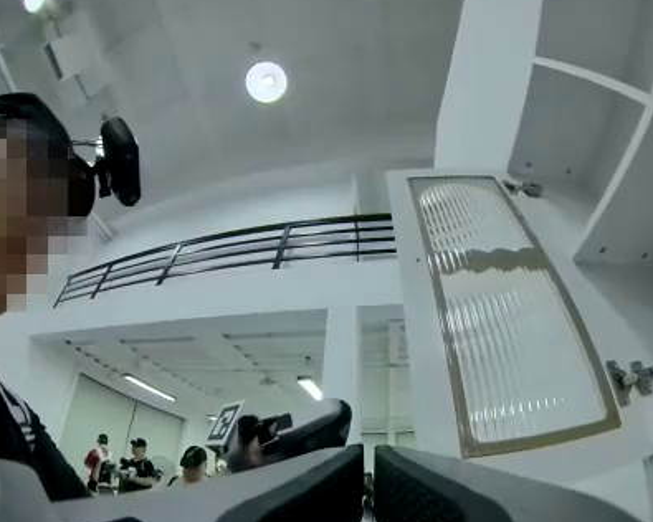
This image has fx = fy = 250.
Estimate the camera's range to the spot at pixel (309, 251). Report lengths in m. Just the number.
2.75
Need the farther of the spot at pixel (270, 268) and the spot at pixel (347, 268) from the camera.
spot at pixel (270, 268)
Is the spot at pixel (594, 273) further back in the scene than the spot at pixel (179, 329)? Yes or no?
No.
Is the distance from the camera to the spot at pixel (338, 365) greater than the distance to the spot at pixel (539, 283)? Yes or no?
Yes.
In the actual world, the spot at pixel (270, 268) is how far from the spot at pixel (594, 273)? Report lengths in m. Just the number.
2.63
